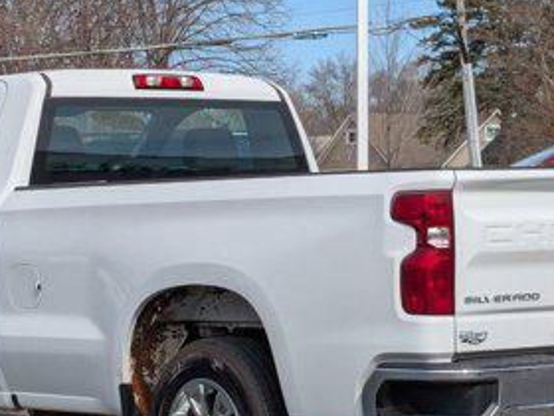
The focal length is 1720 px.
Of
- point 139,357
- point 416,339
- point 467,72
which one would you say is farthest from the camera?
point 467,72

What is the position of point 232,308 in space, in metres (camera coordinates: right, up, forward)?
(-0.19, -0.42, 7.22)

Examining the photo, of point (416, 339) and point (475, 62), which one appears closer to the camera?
point (416, 339)

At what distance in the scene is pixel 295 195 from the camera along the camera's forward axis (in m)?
6.65

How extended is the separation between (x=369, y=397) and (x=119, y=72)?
9.68ft

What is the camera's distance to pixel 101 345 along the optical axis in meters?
7.54

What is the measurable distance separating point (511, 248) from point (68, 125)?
282cm

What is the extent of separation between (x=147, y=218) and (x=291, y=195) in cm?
89

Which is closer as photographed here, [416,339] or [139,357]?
[416,339]

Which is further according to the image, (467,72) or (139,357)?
(467,72)

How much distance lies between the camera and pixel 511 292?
643 centimetres

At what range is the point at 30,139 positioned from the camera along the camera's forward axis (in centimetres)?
830

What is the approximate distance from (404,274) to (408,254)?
7 centimetres

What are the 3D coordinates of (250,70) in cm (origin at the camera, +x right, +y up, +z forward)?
(-65, 334, 4200)

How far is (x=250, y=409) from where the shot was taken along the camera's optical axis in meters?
6.81

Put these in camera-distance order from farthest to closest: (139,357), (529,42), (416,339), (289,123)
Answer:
(529,42) > (289,123) > (139,357) > (416,339)

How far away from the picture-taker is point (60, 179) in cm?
832

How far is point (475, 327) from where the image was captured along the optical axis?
6321mm

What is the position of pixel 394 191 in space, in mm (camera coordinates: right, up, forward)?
(429, 61, 6268)

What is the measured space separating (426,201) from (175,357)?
1.59 metres

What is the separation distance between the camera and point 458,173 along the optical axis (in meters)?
6.26

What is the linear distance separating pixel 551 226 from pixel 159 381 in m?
1.86

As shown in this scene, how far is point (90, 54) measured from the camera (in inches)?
1452
